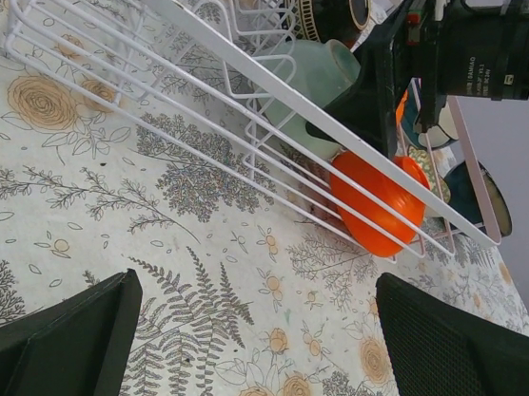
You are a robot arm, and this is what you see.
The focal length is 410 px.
fingertips—the orange bowl at (391, 225) distance?
(1) 67 mm
(2) 35 mm
(3) 128 mm
(4) 246 mm
Answer: 4
Relative to my fingertips, how far to the side is the dark bowl at (333, 12)?
(1) left: 72 mm
(2) right: 72 mm
Answer: 2
Quick check: fingertips to the dark bowl at (333, 12), along the approach axis, how far?
(1) 219 mm
(2) 147 mm
(3) 98 mm
(4) 328 mm
Answer: 4
